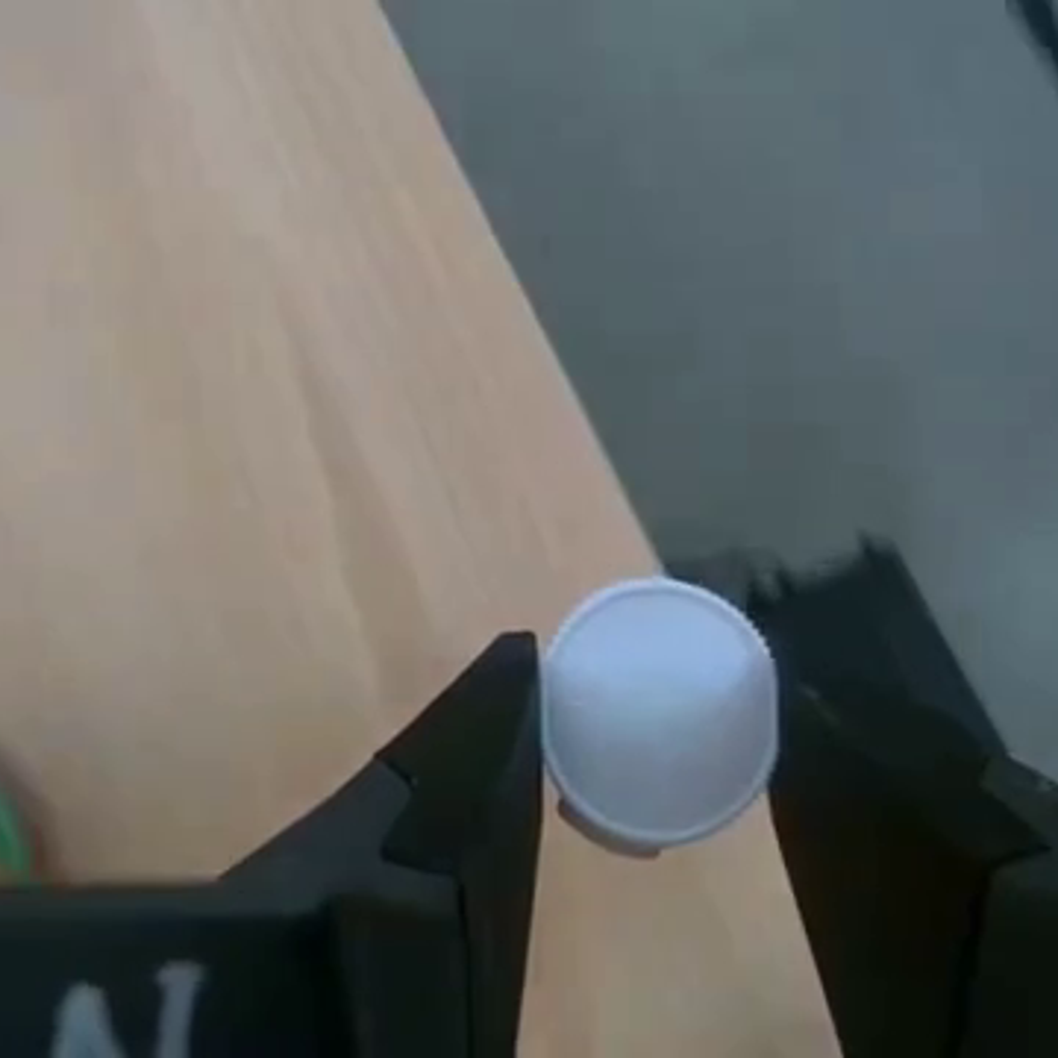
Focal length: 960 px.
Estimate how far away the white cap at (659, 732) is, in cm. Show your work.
Real size ≈ 2.7 cm
Edge pixels: (659, 580), (659, 847)
Apparent size = 847 - 580 = 267 px
Depth = focal length · real size / apparent size = 960 · 2.7 / 267 = 9.7 cm
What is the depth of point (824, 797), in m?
0.081
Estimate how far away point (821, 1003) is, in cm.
18.7
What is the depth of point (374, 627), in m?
0.188
